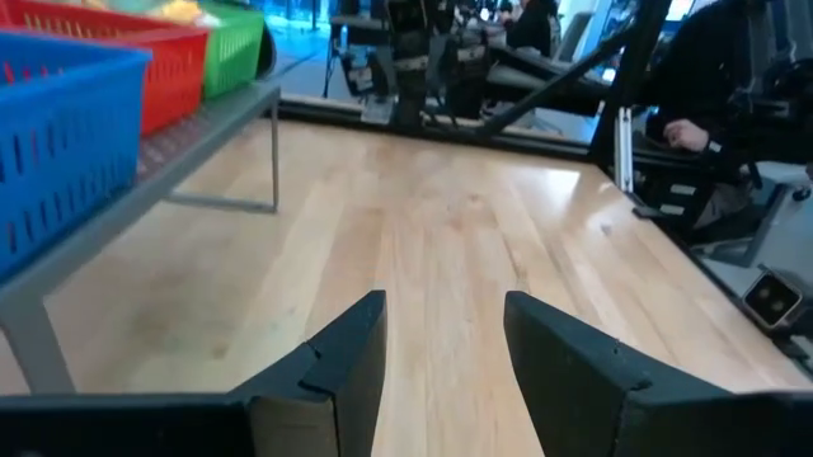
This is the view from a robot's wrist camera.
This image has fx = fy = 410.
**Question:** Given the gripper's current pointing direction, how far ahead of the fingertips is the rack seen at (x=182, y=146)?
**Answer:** Roughly 0.143 meters.

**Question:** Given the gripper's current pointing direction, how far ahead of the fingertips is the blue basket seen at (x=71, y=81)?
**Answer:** Roughly 0.044 meters.

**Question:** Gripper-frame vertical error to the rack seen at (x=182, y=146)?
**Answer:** Up: 0.021 meters.

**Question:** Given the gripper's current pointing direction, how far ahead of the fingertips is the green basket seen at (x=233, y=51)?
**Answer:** Roughly 0.271 meters.

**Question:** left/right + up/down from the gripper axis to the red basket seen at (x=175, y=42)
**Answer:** Left: 0.155 meters, then up: 0.080 meters.

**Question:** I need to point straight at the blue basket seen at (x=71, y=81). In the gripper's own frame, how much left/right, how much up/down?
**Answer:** Left: 0.120 meters, then up: 0.056 meters.

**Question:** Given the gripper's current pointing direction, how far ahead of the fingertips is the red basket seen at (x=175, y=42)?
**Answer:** Roughly 0.179 meters.

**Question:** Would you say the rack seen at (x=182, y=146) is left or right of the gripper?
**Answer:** Left.

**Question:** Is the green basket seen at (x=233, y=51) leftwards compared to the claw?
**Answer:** Yes.

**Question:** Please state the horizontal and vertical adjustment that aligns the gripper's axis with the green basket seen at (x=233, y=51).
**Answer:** Left: 0.157 meters, then up: 0.081 meters.

